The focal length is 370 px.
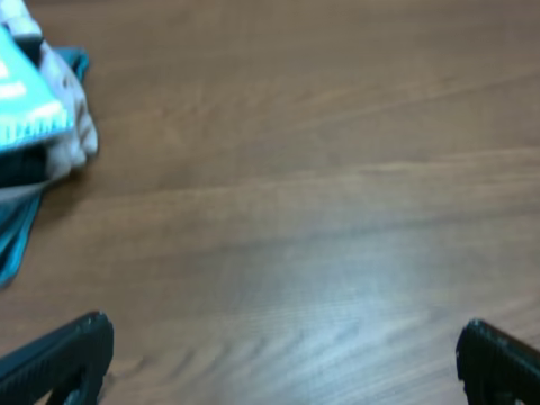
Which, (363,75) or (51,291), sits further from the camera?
(363,75)

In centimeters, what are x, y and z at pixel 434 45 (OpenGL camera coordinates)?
(22.7, 21.6, -49.0)

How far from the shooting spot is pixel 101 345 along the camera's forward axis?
3.65 inches

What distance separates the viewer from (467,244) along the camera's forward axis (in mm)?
341

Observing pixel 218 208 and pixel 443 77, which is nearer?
pixel 218 208

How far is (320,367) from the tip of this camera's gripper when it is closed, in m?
0.227

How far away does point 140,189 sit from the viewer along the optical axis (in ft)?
1.287

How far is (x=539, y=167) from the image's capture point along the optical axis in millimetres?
381

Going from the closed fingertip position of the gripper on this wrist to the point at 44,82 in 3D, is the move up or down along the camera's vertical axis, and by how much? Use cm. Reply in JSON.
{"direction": "up", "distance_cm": 13.5}

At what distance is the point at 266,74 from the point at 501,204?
315mm

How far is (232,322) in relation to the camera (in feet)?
1.040

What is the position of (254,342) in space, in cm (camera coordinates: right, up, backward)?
(-1.2, -11.8, -30.8)

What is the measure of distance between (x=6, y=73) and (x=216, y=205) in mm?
205

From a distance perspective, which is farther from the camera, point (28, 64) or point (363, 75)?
point (363, 75)

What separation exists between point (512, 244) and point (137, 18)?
22.54 inches

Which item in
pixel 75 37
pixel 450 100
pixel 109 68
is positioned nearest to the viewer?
pixel 450 100

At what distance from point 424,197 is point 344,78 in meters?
0.192

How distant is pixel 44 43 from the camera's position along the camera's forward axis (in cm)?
41.6

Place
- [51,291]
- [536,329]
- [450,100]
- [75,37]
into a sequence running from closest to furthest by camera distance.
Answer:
[536,329] < [51,291] < [450,100] < [75,37]

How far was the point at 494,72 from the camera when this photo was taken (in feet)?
1.502

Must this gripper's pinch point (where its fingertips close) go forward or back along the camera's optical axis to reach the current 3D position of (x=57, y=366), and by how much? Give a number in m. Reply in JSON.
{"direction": "back", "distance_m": 0.019}

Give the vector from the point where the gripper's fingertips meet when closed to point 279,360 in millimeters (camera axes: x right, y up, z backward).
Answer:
(4, -96, -204)

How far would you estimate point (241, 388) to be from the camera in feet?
0.953

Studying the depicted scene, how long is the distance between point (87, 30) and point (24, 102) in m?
0.307

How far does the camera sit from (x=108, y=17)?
0.555 metres

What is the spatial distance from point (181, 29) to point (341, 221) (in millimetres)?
374

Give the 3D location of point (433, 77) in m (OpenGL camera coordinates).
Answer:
(0.211, 0.161, -0.458)
